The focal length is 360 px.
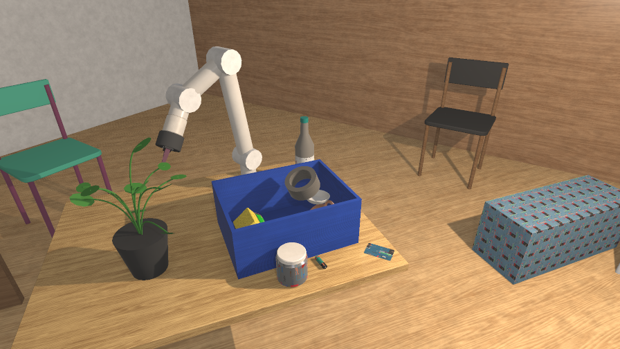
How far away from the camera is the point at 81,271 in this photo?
107.1 centimetres

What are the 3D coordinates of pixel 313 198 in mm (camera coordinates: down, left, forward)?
(82, -13, 1228)

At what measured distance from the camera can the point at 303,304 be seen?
5.758 ft

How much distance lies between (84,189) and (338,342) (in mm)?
1186

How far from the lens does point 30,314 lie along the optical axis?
0.93 metres

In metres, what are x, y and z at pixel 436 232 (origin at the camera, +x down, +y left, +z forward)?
(0.360, -0.792, 2.242)

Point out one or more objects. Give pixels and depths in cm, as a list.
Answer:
- bowl [320,197]: 123.4 cm
- card [379,251]: 114.0 cm
- jar [291,264]: 97.0 cm

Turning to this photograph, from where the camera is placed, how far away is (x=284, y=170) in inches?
50.57

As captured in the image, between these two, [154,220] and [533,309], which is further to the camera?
[533,309]

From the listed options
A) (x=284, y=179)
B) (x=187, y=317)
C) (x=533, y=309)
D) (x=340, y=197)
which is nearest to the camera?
(x=187, y=317)

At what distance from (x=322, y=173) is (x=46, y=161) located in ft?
5.79

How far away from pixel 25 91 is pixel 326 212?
7.046 ft

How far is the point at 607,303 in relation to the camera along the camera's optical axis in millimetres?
1751

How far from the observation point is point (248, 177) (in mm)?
1237

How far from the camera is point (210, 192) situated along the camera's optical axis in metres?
1.46

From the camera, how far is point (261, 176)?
125.6cm

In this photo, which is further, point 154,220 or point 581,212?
point 581,212

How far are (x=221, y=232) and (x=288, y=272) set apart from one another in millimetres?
346
